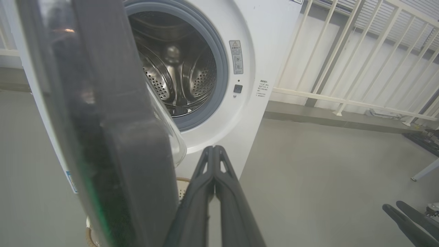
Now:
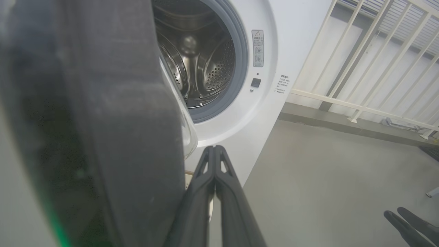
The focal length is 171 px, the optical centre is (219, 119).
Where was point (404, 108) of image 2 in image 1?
[385, 98]
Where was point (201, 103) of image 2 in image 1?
[189, 110]
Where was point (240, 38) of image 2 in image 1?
[219, 48]
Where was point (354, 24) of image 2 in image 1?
[330, 22]
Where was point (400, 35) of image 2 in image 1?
[375, 29]
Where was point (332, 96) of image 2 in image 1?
[316, 92]
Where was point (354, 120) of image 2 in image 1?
[339, 114]
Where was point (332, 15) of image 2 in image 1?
[309, 14]
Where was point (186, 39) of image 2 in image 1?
[169, 49]
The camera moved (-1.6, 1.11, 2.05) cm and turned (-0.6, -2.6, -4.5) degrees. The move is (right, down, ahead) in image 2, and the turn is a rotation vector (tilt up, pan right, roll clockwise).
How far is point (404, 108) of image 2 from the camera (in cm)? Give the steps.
In image 1: (385, 98)
Lens distortion: too large to triangulate
Depth by eye ≈ 135.4 cm
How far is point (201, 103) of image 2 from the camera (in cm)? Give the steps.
In image 1: (189, 110)
Lens distortion: small
With the camera's turn undone = (189, 110) rotated by (0.6, 2.6, 4.5) degrees = (198, 106)
Disparity in x = 198 - 201 = -3 px, too small to triangulate
Depth by eye ≈ 49.6 cm
